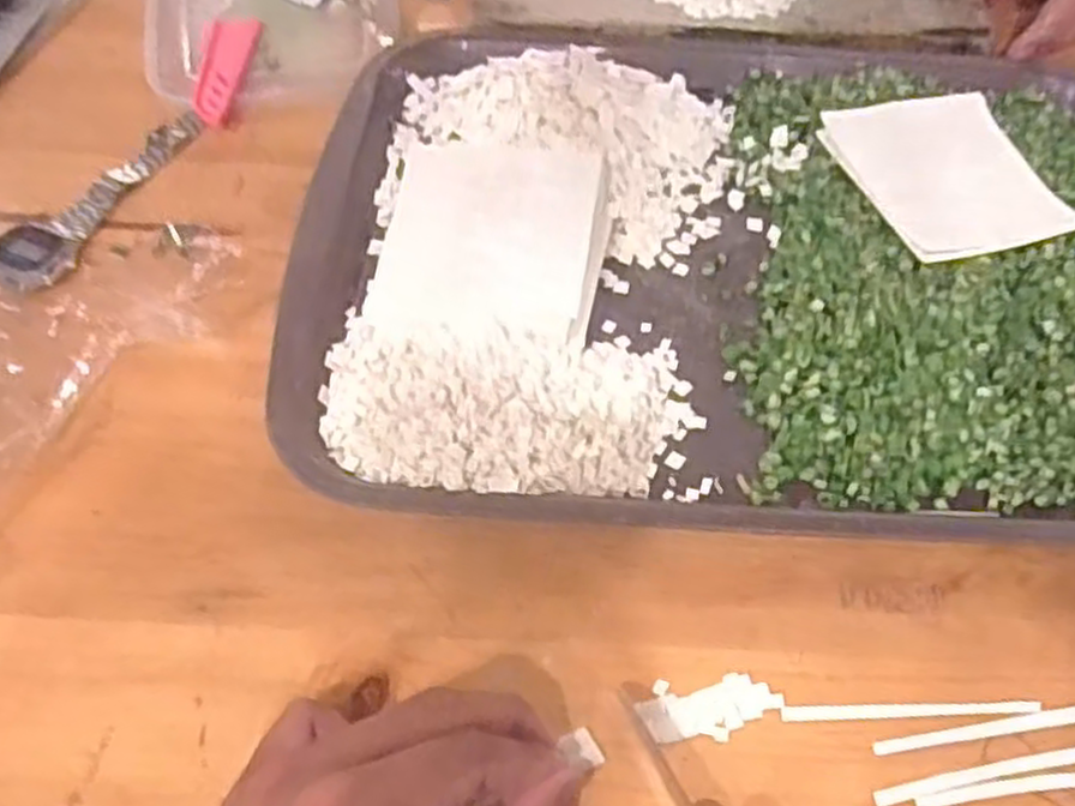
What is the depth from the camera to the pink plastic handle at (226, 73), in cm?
49.1
